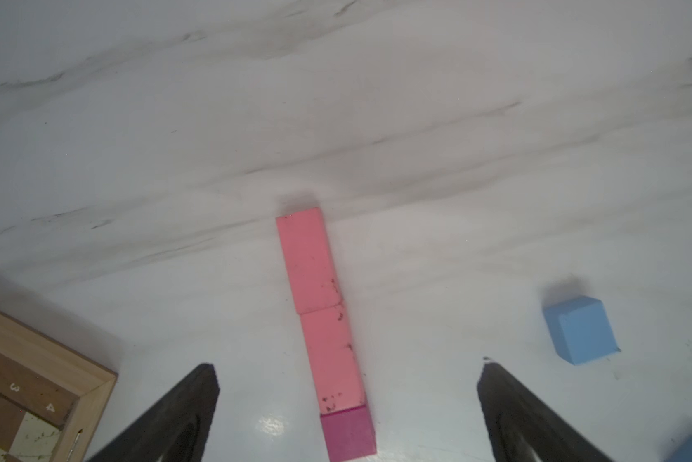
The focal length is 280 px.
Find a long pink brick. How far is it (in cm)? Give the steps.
Position in the image: (302, 228)
Edge pixels: (297, 212), (320, 309)
Apparent size = sqrt((320 - 297)^2 + (309 - 212)^2) = 100 px
Actual size ≈ 5.9 cm
Depth = focal length * actual size / apparent size = 280 * 5.9 / 100 = 16.5 cm
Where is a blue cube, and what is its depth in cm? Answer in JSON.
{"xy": [582, 337], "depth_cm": 16.8}
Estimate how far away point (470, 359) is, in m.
0.18
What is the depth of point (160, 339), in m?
0.19
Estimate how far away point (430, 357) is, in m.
0.18
